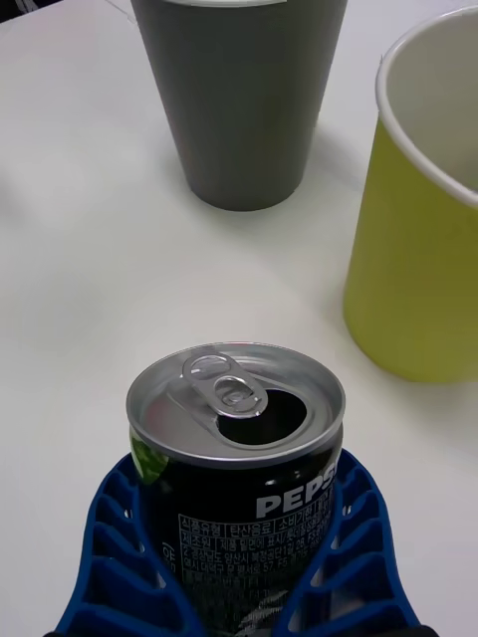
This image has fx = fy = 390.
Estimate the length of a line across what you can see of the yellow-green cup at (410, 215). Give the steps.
True size ~ 26.7 cm
Edges: (410, 31), (410, 379)
Apparent size = 379 - 31 = 348 px
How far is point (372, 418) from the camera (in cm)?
34.9
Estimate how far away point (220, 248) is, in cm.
44.8
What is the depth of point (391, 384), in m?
0.36
